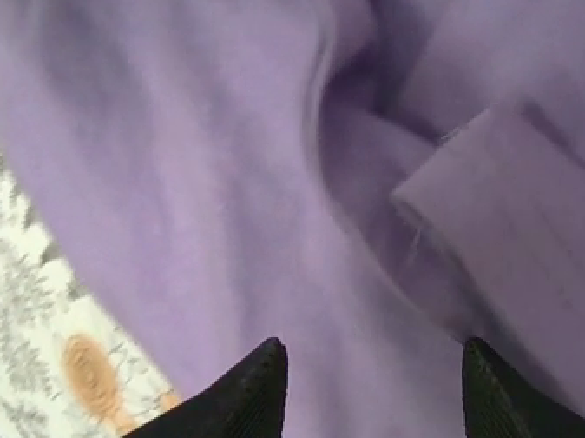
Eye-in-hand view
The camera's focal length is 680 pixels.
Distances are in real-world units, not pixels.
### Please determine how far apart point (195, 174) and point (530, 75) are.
~10.7 cm.

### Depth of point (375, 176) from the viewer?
~15.6 cm.

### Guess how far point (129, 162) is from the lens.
~23.4 cm.

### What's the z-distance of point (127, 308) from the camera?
~24.4 cm.

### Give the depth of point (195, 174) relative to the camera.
~21.8 cm.

